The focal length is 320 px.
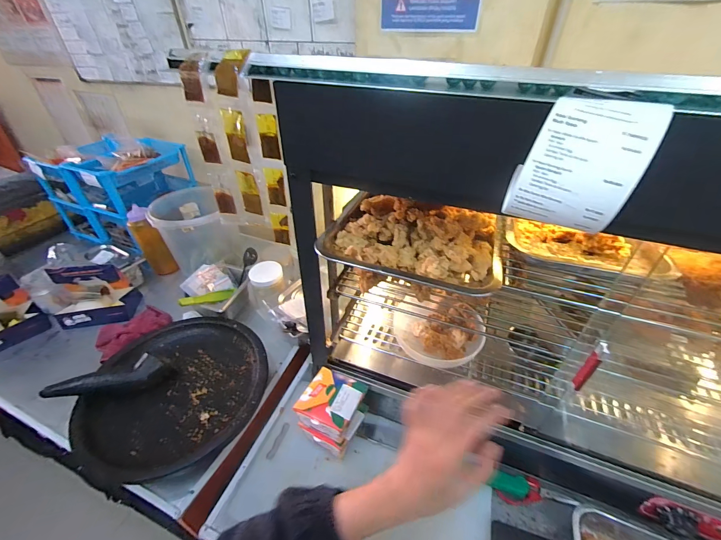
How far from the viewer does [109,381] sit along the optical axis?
0.660 m

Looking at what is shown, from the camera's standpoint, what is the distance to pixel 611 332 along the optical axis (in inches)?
21.17

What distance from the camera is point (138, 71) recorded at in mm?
1068

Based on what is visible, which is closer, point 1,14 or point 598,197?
point 598,197

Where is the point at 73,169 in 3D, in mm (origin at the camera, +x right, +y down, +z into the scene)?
(-834, -291, 932)

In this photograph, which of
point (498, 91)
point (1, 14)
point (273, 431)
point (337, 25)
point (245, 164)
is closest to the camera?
point (498, 91)

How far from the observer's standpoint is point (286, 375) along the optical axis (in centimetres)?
78.8

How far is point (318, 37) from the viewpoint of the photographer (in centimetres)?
83.3

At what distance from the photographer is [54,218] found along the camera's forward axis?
1151 mm

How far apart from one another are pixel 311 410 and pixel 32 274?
2.716ft

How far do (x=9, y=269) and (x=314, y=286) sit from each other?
3.522 ft

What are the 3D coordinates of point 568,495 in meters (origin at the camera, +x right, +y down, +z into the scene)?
(0.375, 0.407, 0.578)

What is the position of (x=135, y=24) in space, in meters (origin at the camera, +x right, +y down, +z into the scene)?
(-0.701, -0.767, 1.002)

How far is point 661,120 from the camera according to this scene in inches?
9.61

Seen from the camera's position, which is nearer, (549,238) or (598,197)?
(598,197)

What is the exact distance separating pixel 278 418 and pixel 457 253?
1.756 ft

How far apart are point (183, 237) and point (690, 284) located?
1.121 meters

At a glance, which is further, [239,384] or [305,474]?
[239,384]

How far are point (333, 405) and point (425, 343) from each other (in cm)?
20.7

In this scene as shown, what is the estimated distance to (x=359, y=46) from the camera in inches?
29.89

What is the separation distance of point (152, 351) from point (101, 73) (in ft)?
3.701

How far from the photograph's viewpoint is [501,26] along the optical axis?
626 mm

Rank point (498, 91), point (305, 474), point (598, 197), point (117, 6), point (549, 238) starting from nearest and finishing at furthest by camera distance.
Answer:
point (598, 197), point (498, 91), point (549, 238), point (305, 474), point (117, 6)
